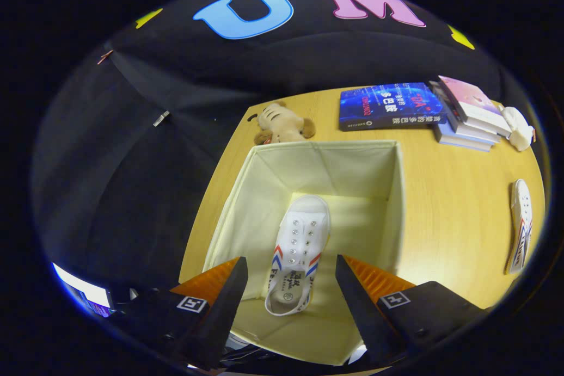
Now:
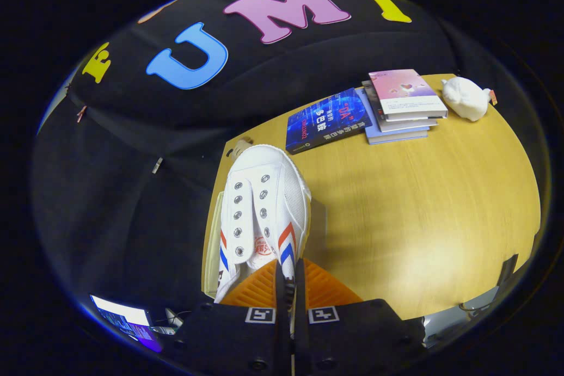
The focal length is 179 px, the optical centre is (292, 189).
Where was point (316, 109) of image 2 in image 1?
[379, 90]
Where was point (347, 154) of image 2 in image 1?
[413, 146]
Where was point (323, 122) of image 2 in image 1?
[393, 104]
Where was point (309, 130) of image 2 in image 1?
[374, 108]
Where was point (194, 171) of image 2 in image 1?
[201, 136]
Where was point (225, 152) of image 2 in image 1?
[246, 117]
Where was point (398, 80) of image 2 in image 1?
[468, 91]
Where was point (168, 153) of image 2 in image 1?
[178, 107]
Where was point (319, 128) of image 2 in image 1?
[387, 108]
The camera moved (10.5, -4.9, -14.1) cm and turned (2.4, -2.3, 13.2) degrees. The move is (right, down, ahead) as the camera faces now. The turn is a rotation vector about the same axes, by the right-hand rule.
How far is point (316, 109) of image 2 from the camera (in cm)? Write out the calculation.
In image 1: (379, 90)
Lens distortion: too large to triangulate
Depth by eye ≈ 52.2 cm
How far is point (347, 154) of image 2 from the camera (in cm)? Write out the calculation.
In image 1: (413, 146)
Lens distortion: too large to triangulate
Depth by eye ≈ 45.9 cm
